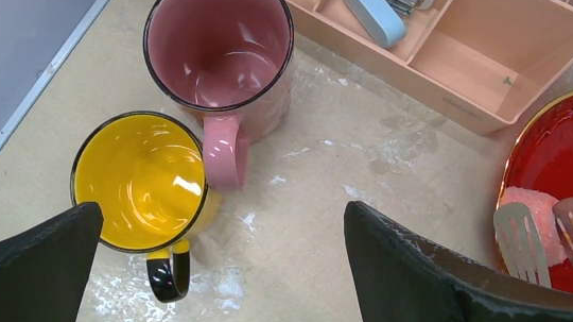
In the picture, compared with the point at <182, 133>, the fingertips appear lower.
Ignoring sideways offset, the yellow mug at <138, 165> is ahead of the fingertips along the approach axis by 0.127 metres.
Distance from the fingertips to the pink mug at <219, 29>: 0.180 metres.
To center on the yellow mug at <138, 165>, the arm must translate left.
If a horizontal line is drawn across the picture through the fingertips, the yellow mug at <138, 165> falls above it.
